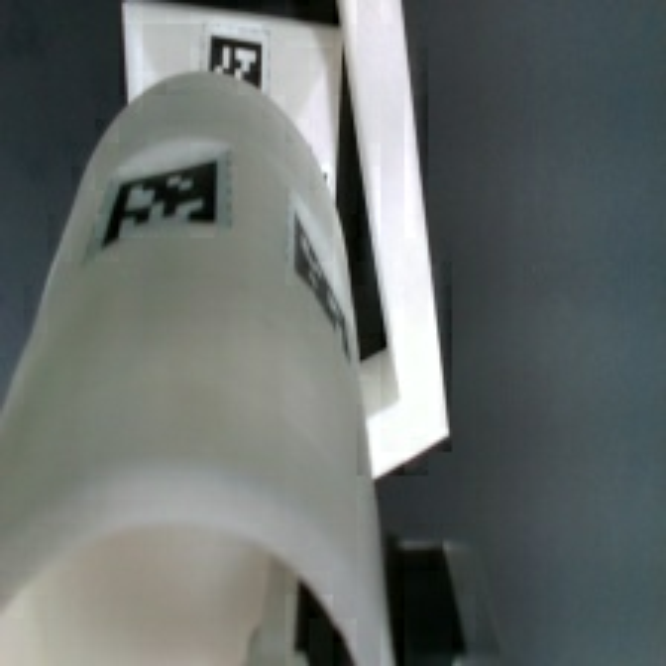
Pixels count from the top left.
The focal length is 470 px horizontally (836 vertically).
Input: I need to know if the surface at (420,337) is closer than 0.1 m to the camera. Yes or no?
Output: no
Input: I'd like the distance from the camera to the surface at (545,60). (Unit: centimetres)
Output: The surface at (545,60) sits about 21.4 cm away.
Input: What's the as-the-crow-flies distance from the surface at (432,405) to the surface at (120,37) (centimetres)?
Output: Close to 16.0 cm.
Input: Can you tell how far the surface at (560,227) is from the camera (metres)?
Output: Roughly 0.235 m.
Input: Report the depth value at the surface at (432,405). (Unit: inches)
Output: Close to 8.5 in.
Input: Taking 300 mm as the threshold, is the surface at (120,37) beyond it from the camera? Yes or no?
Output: no
